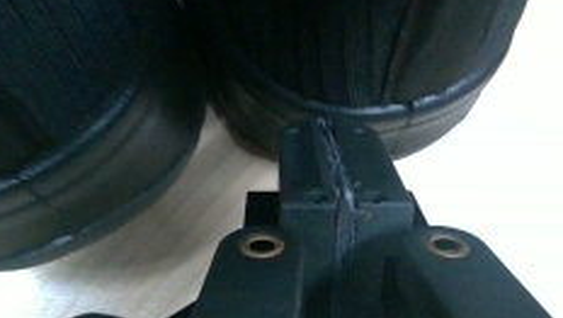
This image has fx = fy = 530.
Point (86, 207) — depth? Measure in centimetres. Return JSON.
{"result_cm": 10.8}

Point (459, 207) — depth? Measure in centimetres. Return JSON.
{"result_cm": 15.4}

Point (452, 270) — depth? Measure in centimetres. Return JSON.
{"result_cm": 6.9}

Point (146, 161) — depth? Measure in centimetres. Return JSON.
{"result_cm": 11.3}

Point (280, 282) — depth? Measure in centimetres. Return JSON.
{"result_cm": 6.8}

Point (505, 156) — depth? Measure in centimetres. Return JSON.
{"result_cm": 15.8}

